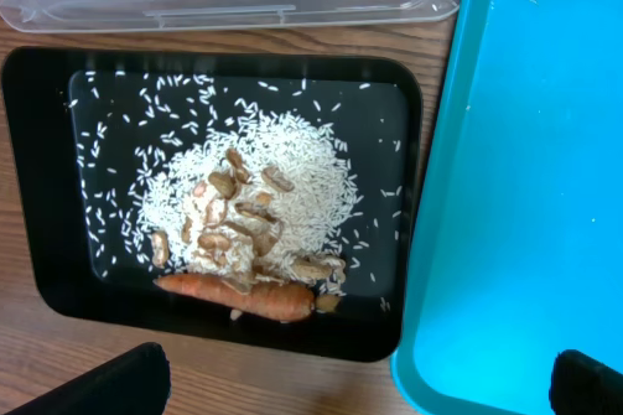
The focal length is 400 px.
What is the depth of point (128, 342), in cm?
34.4
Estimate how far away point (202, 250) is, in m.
0.295
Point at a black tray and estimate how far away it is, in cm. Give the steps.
Position in the image: (353, 335)
Endpoints: (22, 192), (414, 212)
Size in pixels = √((414 - 22)² + (212 - 192)²) = 393 px
Physical size ≈ 27.2 cm
Distance from the camera = focal length × physical size / size in pixels = 400 × 27.2 / 393 = 27.7 cm
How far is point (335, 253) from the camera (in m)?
0.287
